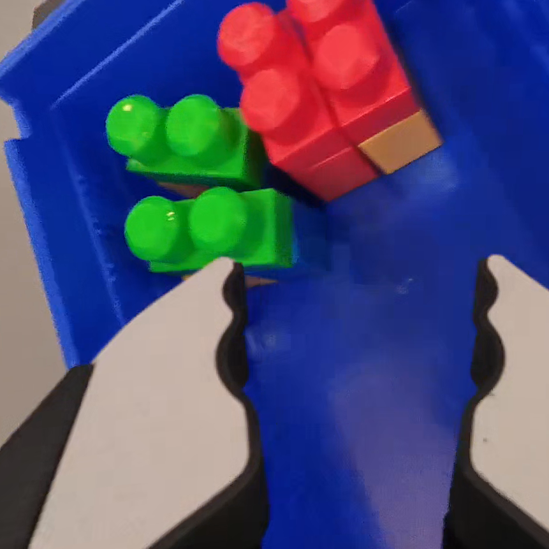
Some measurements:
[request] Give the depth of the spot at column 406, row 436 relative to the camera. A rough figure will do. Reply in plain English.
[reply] Close to 23 centimeters.
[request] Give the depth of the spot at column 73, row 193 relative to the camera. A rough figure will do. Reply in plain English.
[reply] Close to 25 centimeters.
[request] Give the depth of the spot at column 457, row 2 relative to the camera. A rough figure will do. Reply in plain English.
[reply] Close to 25 centimeters.
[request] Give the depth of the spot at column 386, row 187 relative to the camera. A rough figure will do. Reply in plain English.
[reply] Close to 25 centimeters.
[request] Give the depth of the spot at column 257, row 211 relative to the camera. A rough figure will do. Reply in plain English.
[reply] Close to 22 centimeters.
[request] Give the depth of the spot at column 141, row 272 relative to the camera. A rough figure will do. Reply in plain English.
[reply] Close to 25 centimeters.
